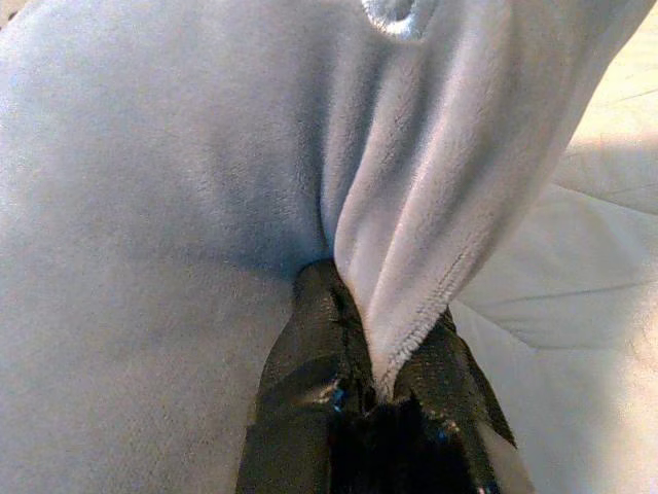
the pillow at (410, 309) range from camera (m) ... 0.07
camera range to the spot at (447, 20) (m) ... 0.07
est. distance the spot at (489, 213) to the pillow at (410, 309) (m) ... 0.02
larger camera distance the spot at (622, 443) or the spot at (489, 213) ... spot at (622, 443)
the spot at (285, 37) depth value (m) ... 0.08
the spot at (132, 353) z distance from camera (m) ... 0.08
the spot at (364, 185) range from camera (m) ... 0.08
the spot at (10, 258) camera distance (m) ... 0.09
